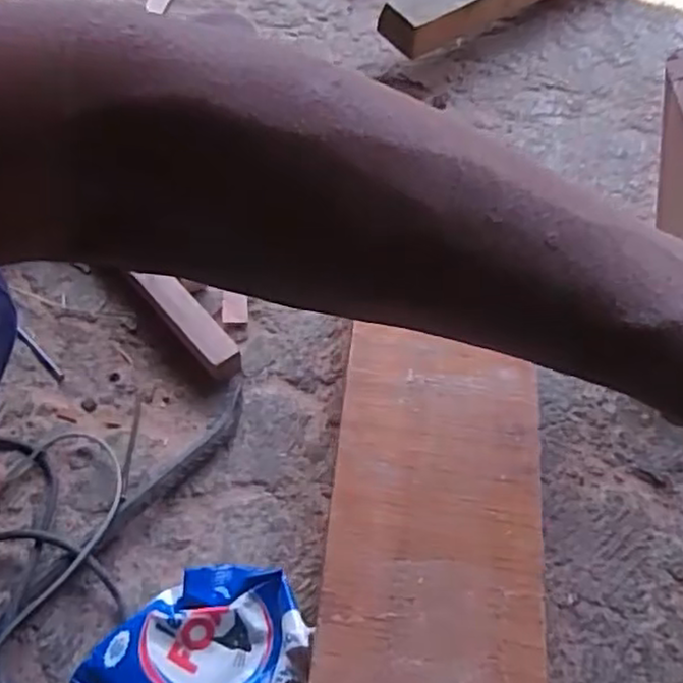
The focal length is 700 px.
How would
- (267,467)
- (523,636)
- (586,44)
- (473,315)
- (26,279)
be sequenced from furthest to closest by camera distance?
(586,44) → (26,279) → (267,467) → (523,636) → (473,315)

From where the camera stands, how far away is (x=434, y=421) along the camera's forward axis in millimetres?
553

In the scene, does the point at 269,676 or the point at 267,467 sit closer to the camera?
the point at 269,676

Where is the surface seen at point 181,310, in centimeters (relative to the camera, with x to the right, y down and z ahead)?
(-14.9, -2.8, 63.2)

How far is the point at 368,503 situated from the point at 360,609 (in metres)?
0.073

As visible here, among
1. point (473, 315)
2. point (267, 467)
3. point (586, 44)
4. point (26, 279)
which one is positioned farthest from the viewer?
point (586, 44)

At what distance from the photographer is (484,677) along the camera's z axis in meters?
0.466

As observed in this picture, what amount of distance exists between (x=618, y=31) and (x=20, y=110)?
94.1 centimetres

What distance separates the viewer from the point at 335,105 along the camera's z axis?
19.2 cm

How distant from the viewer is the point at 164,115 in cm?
17.9

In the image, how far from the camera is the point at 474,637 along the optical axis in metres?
0.478

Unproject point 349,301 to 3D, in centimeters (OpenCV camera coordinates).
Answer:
(0.2, -1.3, 23.3)

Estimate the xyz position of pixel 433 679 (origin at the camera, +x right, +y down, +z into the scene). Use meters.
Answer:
(0.058, 0.218, 0.463)

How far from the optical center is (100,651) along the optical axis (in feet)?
1.601

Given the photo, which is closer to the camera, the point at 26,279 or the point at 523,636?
the point at 523,636

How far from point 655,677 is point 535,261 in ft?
1.502

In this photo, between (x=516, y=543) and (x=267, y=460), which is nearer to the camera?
(x=516, y=543)

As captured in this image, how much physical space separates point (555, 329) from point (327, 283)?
7.1 centimetres

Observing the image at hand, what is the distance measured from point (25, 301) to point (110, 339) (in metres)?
0.091

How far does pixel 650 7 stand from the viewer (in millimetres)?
957

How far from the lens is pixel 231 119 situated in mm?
182

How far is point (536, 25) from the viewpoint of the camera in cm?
92.5

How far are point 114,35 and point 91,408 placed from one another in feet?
1.586
